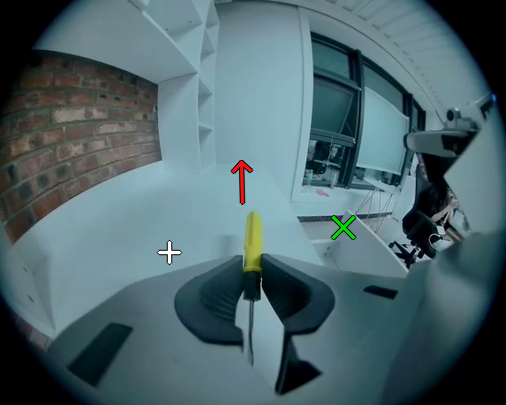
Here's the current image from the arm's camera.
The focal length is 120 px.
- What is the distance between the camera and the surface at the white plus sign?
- 155 mm
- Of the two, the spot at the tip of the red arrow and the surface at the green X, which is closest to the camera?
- The surface at the green X
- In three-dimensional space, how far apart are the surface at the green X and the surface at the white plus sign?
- 463 mm
